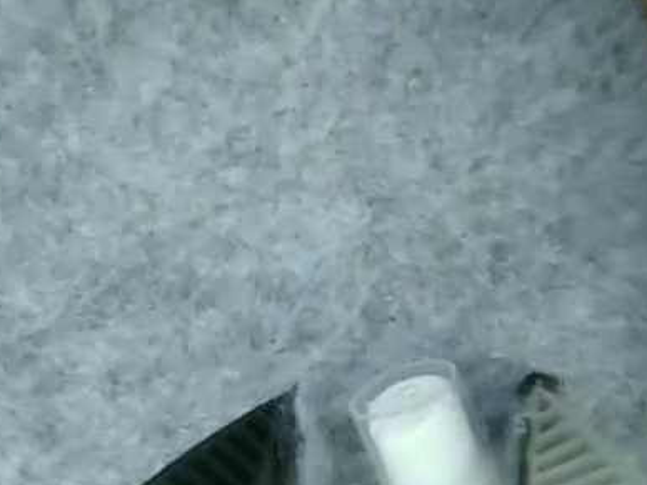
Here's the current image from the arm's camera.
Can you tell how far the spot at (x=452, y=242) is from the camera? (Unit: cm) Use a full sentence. The distance from the camera to the spot at (x=452, y=242) is 11.3 centimetres.
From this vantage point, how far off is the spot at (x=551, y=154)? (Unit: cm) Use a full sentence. The distance between the lens and the spot at (x=551, y=154) is 10.9 centimetres.
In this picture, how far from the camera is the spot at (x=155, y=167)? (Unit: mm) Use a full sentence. The spot at (x=155, y=167) appears at a camera distance of 114 millimetres.
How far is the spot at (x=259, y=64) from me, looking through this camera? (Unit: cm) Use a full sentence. Along the camera's viewing axis, the spot at (x=259, y=64) is 11.0 centimetres out.
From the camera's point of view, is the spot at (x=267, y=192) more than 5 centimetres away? yes
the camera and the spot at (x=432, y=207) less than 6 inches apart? yes
